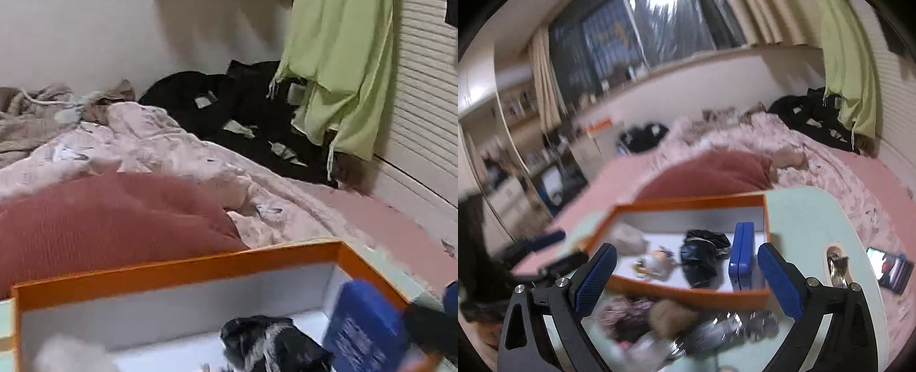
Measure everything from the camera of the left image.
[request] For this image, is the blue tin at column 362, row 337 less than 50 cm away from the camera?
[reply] yes
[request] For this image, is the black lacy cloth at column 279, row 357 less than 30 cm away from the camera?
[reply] yes
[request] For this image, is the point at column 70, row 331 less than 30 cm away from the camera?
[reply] yes
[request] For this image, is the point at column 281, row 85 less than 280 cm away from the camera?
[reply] yes
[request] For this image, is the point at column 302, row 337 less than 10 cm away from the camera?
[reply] no
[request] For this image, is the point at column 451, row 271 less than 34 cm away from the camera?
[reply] no
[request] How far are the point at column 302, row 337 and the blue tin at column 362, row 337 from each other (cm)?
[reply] They're about 4 cm apart.
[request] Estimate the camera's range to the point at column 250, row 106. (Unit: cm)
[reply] Approximately 128 cm.
